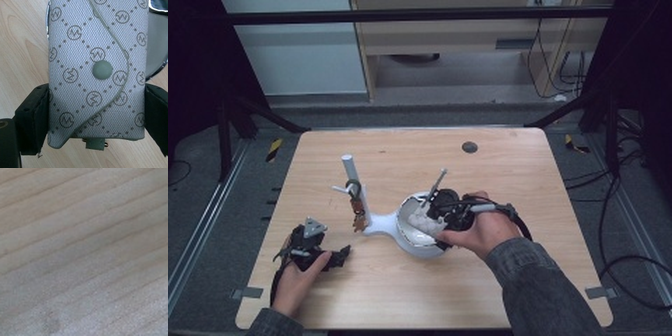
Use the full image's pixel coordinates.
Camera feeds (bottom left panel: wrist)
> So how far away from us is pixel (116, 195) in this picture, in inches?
Roughly 4.7 in from the viewpoint.
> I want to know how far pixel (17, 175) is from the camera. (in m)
Somewhere near 0.123 m.
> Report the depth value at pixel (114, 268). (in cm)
Around 10.5 cm.
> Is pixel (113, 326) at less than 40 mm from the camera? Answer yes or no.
No
